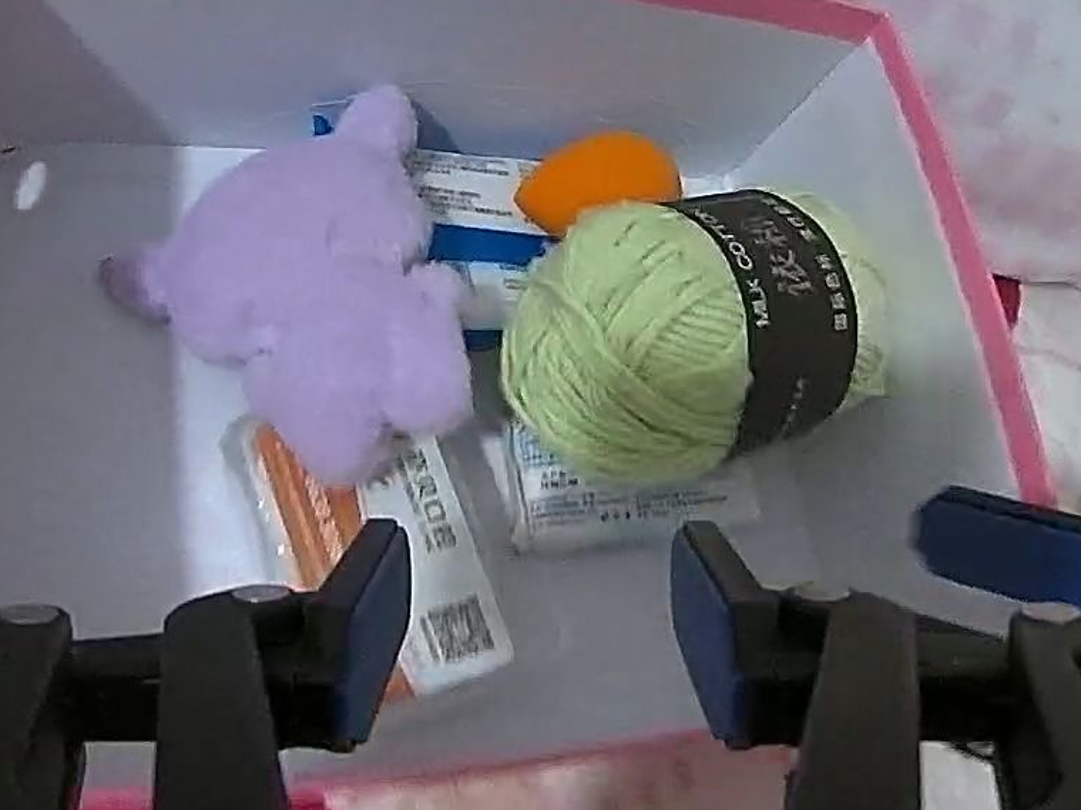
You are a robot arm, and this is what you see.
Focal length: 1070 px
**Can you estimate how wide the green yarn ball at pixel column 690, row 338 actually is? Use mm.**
75 mm

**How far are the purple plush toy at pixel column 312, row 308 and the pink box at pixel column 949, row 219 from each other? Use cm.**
18.3 cm

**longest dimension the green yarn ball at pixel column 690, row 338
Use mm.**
109 mm

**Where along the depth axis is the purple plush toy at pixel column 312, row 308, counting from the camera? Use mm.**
261 mm

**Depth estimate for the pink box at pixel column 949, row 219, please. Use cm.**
29.6 cm

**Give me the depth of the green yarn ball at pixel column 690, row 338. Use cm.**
26.2 cm

